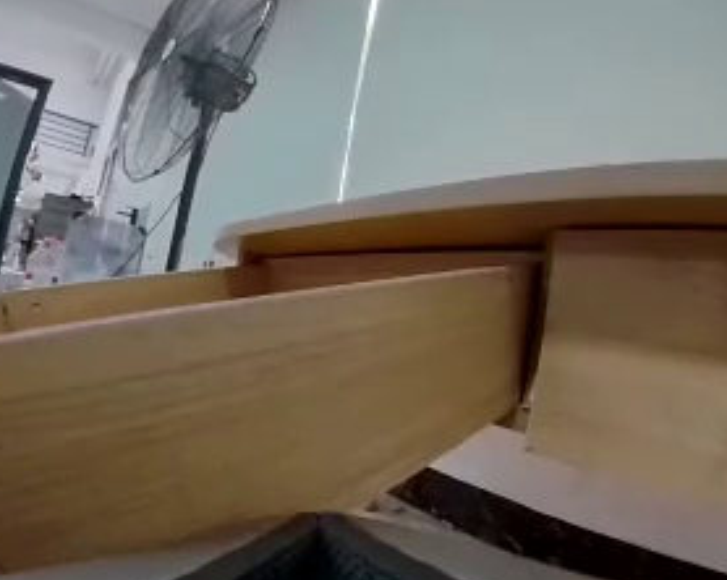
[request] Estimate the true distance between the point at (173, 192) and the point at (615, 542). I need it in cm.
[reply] 298.7 centimeters.
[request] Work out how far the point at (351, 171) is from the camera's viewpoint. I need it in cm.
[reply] 144.5 centimeters.
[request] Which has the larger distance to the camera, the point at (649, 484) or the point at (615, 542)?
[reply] The point at (615, 542).
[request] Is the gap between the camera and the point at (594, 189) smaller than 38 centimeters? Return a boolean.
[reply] True
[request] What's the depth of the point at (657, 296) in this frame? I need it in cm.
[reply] 16.6 centimeters.
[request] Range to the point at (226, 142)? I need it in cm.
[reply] 235.4 centimeters.
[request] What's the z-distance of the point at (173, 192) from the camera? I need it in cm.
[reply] 263.9 centimeters.
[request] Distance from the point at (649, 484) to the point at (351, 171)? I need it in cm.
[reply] 140.7 centimeters.
